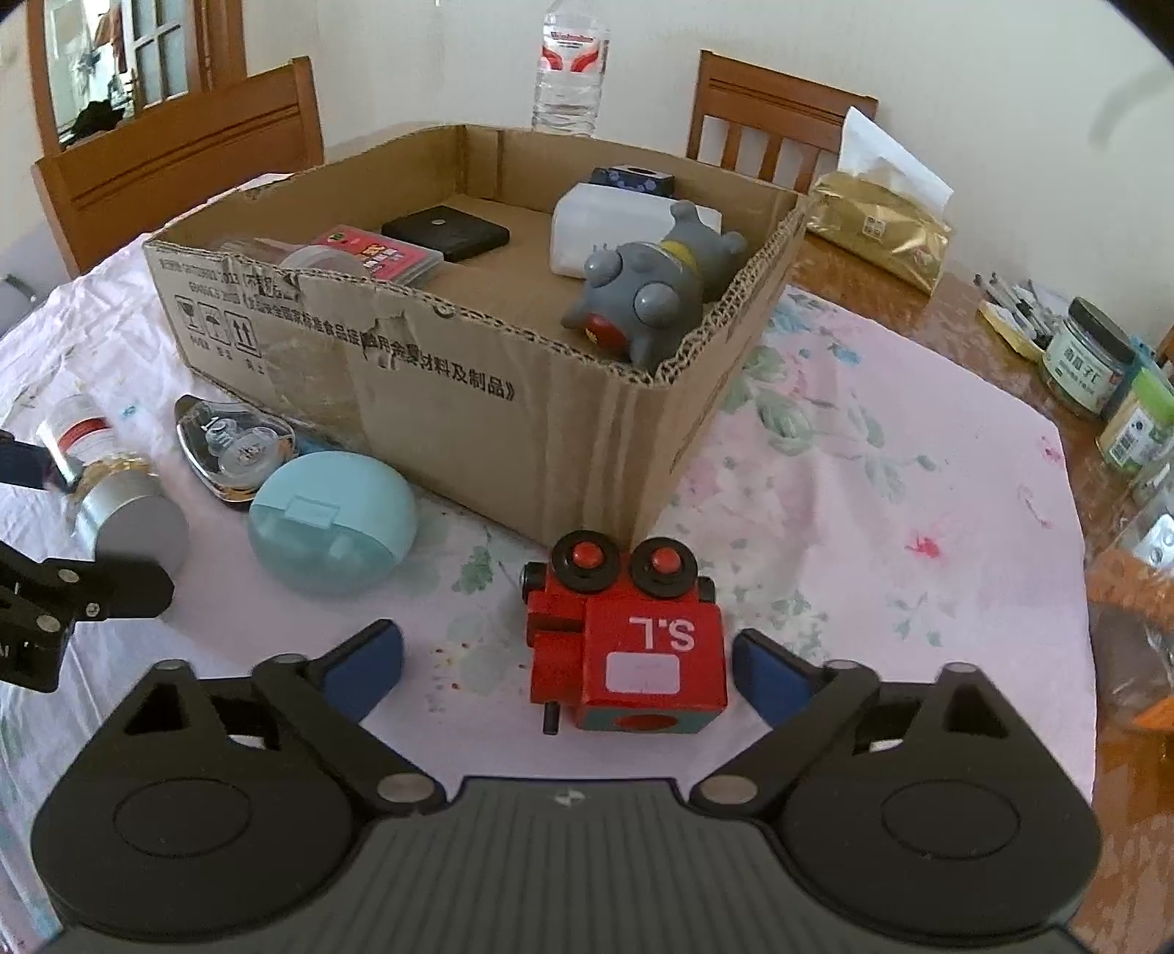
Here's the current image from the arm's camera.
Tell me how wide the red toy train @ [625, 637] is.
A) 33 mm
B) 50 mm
B
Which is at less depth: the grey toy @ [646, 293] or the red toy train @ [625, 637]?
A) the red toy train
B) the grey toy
A
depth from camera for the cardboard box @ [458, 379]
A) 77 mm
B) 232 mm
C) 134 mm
C
